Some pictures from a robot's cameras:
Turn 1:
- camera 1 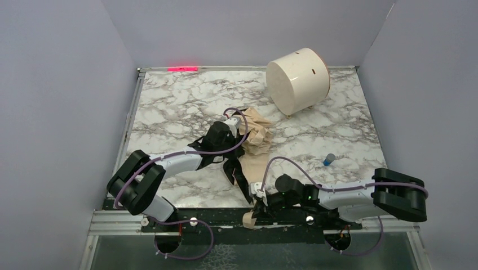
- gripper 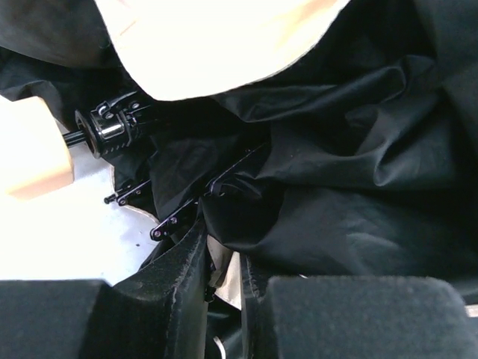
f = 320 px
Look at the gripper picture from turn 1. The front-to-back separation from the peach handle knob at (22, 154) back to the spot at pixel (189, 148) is 3.0 centimetres.
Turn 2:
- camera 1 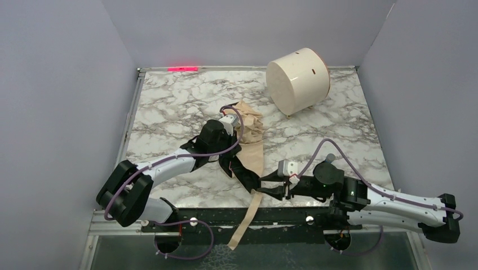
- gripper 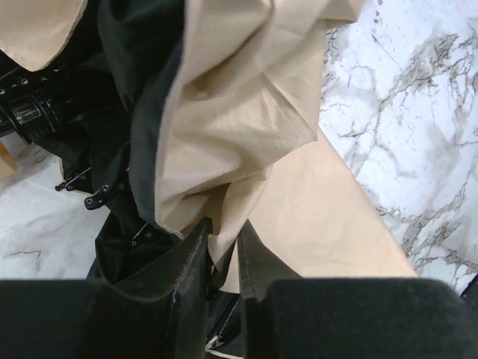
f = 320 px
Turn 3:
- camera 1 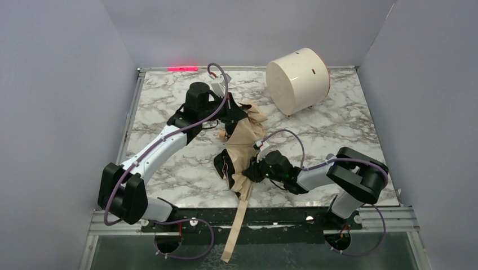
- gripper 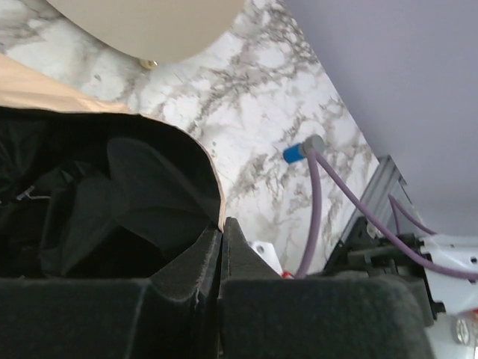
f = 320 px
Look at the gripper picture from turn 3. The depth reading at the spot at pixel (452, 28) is 56.0 centimetres.
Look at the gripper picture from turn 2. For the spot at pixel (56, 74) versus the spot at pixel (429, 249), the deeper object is the spot at pixel (429, 249).
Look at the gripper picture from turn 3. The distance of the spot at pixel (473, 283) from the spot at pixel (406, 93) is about 47.6 centimetres.
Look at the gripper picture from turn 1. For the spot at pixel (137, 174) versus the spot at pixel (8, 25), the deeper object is the spot at pixel (137, 174).
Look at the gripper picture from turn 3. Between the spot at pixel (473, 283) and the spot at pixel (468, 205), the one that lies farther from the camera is the spot at pixel (468, 205).
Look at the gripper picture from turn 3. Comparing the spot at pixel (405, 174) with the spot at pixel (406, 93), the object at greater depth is the spot at pixel (405, 174).
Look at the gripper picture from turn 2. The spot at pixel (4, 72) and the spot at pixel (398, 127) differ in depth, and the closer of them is the spot at pixel (4, 72).
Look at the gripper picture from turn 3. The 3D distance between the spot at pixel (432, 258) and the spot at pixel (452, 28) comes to 46.1 centimetres.
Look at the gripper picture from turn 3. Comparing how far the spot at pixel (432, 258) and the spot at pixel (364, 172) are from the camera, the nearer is the spot at pixel (432, 258).
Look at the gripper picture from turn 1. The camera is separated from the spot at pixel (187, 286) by 7.4 centimetres.
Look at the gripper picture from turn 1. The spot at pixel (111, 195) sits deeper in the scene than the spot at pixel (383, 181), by 7.1 centimetres.
